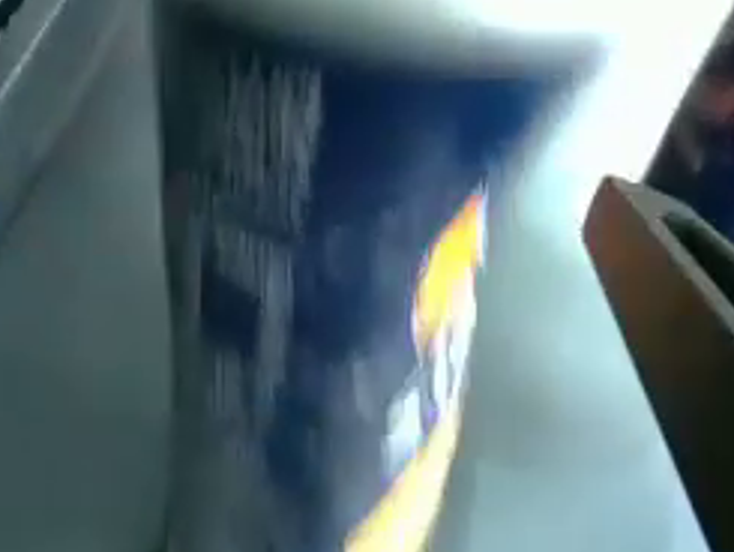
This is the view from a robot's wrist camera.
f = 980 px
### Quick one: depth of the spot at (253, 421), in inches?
I'd estimate 6.3 in.

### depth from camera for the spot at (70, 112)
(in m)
Looks like 0.399 m.

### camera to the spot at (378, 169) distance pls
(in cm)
It's about 12.1 cm away.

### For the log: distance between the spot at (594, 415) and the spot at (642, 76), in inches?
Approximately 7.3 in.

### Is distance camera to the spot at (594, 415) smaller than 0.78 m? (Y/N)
Y.

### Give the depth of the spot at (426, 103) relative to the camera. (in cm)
I'd estimate 11.4 cm.

